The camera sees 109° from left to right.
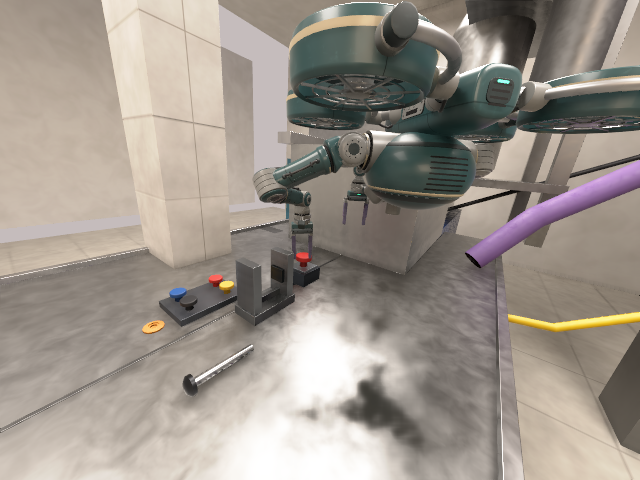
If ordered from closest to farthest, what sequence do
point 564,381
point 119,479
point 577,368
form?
point 119,479, point 564,381, point 577,368

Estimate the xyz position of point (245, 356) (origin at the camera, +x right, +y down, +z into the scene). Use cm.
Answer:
(-19.1, 29.8, 58.9)

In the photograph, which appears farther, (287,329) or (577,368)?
(577,368)

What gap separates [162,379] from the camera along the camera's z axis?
1.683ft

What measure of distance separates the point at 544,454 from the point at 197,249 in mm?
2083

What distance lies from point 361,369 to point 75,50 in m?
6.51

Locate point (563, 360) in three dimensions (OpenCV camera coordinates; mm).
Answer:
(1992, 986, 1880)

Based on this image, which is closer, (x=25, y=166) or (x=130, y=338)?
(x=130, y=338)

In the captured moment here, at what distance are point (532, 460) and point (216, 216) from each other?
2.04 meters

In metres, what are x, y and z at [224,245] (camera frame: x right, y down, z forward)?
(-0.488, 0.028, 1.174)

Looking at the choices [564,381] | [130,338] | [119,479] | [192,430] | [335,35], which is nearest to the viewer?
[335,35]

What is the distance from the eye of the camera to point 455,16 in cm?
361.3

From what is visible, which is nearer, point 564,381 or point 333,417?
point 333,417

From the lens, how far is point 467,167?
1.762 feet

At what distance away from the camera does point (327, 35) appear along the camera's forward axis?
0.29m

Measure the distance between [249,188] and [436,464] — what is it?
775.3cm

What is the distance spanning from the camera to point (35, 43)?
3602 mm

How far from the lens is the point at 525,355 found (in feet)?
6.24

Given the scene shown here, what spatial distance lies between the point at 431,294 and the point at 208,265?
990 mm

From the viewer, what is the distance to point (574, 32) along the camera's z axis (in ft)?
4.60

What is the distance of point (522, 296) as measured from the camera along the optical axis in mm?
2857

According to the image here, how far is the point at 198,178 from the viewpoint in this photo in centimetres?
99.1

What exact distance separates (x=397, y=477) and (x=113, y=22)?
1.55 meters
